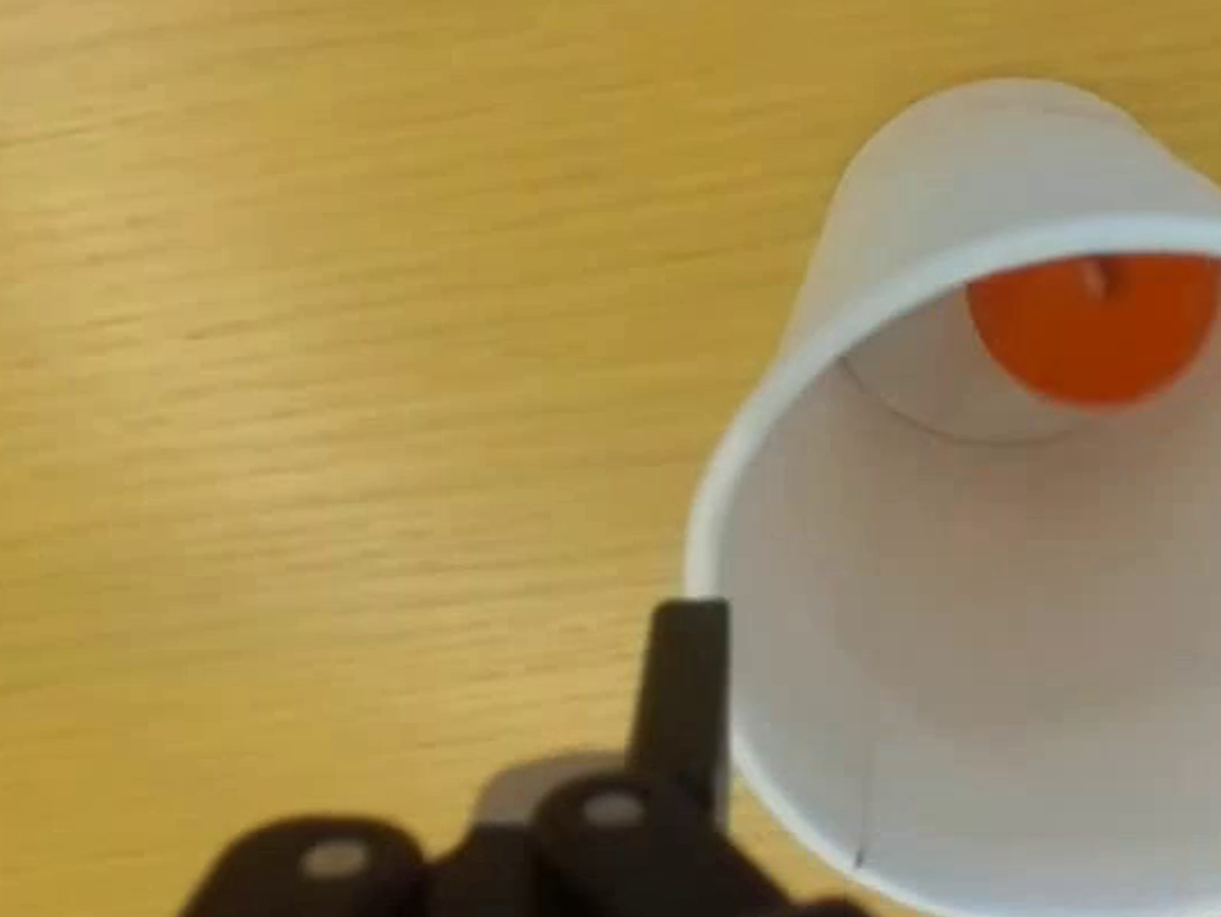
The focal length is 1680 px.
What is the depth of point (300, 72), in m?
0.26
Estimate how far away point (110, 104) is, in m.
0.26
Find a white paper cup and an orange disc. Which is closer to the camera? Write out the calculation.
White paper cup: pixel (1080, 611), depth ≈ 24.2 cm
Orange disc: pixel (1091, 325), depth ≈ 26.7 cm
Comparison: 24.2 < 26.7
Answer: white paper cup
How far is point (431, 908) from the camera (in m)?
0.11
